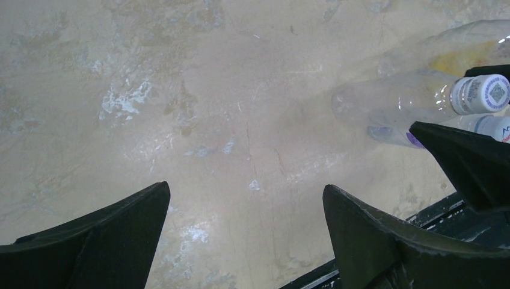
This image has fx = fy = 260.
Moving the gripper 6 centimetres ahead, are its fingertips carried past the white cap seen at [480, 93]? (yes/no)
No.

Does the bottle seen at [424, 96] lie more than 10 centimetres away from the gripper's fingertips in a direct line? (yes/no)
Yes.

Can you tell if the white cap seen at [480, 93] is to the left of your hand? (yes/no)
No.

